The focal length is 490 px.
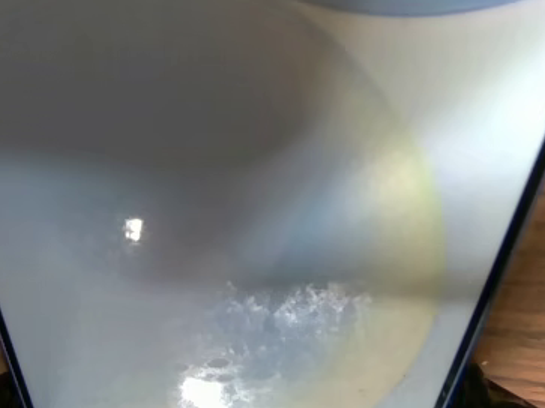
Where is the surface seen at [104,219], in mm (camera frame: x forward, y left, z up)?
(69, 24, -2)

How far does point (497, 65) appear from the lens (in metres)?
0.06

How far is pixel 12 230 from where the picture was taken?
6.9cm

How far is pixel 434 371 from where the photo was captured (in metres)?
0.09

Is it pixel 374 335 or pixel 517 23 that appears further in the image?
pixel 374 335

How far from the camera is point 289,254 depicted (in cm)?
7.3

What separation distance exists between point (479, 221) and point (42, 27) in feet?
0.21

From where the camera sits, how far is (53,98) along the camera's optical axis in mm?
60

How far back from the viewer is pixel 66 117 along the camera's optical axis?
0.06 metres

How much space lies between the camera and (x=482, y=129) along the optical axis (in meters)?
0.07

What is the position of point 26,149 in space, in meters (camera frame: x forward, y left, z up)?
(0.063, 0.033, 0.007)

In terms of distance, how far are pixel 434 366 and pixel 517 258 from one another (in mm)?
24

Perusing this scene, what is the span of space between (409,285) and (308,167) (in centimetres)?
2.7

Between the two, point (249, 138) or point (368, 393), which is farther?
point (368, 393)

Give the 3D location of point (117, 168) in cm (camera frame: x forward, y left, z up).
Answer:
(6.5, 2.1, 0.5)

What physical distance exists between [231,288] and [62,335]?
30mm

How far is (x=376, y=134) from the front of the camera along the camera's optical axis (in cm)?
6.4

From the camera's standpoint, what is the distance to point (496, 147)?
0.07 m

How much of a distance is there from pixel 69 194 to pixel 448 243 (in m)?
0.06
